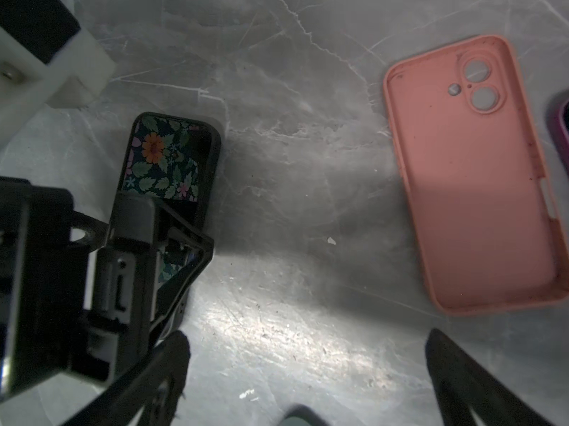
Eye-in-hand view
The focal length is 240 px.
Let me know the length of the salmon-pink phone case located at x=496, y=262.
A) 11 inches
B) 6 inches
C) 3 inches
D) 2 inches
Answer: B
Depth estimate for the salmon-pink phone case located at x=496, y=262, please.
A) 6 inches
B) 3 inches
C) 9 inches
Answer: A
